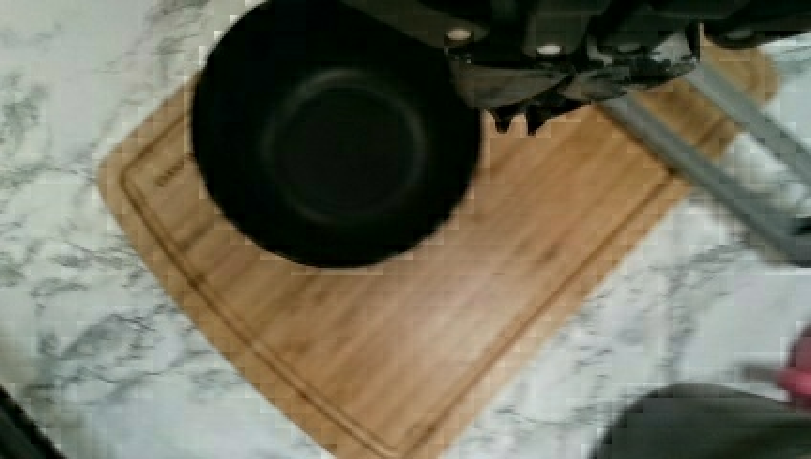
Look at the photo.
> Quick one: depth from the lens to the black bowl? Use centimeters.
40.3 cm.
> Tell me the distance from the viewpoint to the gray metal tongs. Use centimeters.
37.8 cm.
